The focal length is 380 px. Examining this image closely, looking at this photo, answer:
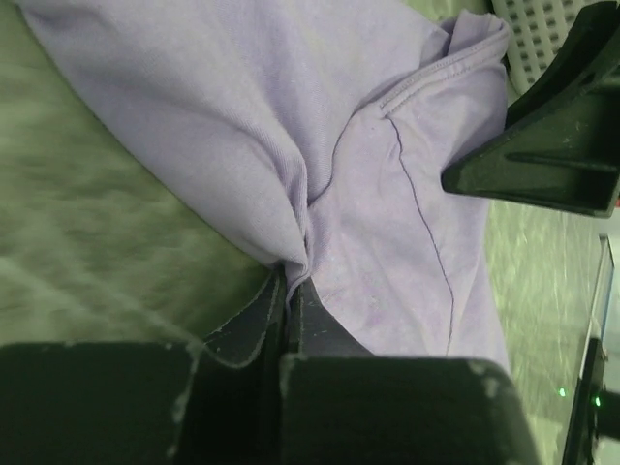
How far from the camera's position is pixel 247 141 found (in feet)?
0.411

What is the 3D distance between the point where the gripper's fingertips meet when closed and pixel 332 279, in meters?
0.022

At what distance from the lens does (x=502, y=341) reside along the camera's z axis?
29.0 centimetres

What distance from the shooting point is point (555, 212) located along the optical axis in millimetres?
431

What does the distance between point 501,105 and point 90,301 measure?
22.9 centimetres

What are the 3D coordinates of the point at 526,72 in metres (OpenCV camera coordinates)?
(0.181, -0.135, 0.312)

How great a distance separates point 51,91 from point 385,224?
0.467 feet

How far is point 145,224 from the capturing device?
0.117m

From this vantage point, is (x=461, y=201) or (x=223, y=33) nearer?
(x=223, y=33)

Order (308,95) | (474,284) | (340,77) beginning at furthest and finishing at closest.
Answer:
(474,284), (340,77), (308,95)

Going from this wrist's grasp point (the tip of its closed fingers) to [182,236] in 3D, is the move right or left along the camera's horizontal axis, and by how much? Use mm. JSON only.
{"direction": "left", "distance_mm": 36}

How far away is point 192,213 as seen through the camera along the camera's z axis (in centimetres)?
12.8

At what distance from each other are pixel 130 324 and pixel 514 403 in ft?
0.362

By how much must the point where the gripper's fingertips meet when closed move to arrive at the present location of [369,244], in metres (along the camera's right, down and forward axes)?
(0.035, -0.013, 0.034)

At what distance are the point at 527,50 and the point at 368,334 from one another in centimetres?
27.0

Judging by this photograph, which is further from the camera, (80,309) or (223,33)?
(223,33)

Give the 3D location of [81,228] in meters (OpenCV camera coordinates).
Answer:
(-0.063, -0.002, 0.105)

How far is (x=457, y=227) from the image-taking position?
8.87 inches

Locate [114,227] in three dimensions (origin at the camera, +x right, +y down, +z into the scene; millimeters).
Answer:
(-57, -2, 111)

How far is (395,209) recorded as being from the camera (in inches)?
7.61

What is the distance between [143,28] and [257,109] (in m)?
0.040

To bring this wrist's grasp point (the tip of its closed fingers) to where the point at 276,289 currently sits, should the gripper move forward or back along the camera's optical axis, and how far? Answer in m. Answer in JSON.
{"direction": "back", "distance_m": 0.030}

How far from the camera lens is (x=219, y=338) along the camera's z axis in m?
0.081

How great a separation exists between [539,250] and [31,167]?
426 millimetres

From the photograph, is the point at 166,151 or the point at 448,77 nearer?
the point at 166,151

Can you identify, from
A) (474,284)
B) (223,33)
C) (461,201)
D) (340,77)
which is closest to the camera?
(223,33)

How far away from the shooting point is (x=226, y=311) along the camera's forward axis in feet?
0.449
